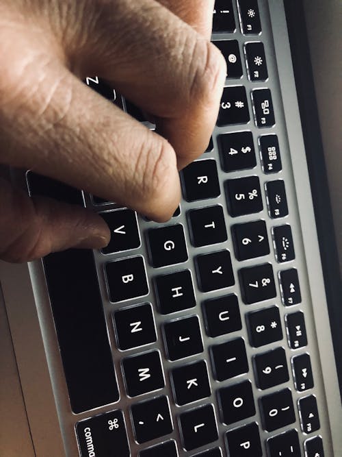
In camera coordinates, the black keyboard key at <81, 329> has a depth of 28.1 centimetres.
